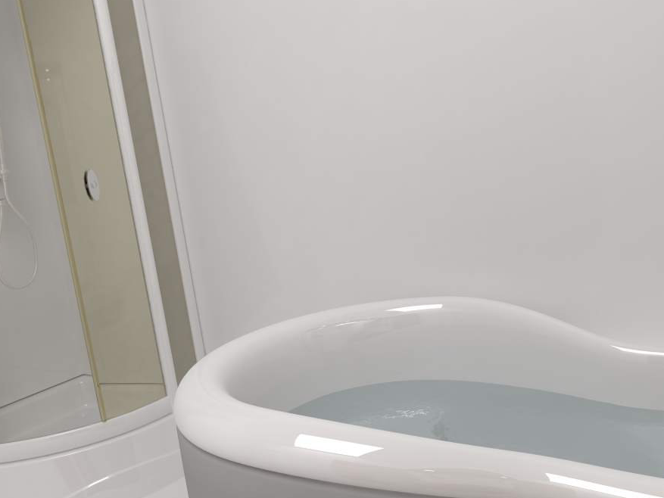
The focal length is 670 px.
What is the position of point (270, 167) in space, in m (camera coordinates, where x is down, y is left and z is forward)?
(-0.28, 0.21, 2.34)

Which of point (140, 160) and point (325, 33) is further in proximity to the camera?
point (140, 160)

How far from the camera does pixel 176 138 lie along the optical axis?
2.57m

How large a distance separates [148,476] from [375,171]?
1.35 metres

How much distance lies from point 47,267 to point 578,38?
244 cm

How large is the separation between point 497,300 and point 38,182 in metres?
2.18

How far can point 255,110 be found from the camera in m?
2.33

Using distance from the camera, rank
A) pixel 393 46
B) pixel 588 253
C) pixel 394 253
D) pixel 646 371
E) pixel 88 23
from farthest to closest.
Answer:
pixel 88 23 → pixel 394 253 → pixel 393 46 → pixel 588 253 → pixel 646 371

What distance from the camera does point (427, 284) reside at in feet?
6.86

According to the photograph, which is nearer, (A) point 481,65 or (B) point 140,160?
(A) point 481,65

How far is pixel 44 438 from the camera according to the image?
2238 millimetres

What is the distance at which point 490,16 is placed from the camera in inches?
72.2

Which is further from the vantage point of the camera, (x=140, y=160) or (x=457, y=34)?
(x=140, y=160)

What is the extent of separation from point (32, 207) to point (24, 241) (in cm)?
16

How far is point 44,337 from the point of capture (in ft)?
9.98

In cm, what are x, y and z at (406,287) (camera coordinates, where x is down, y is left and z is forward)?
(12, -23, 214)

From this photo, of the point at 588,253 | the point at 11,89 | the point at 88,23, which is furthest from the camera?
the point at 11,89

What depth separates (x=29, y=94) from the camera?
3.01 meters

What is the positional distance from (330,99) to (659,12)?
0.95 m

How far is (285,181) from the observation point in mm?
2319

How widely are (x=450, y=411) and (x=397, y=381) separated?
11.7 inches

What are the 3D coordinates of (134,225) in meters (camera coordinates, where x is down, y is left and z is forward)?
(-0.09, 0.71, 2.41)

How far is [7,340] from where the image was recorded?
2.90 meters
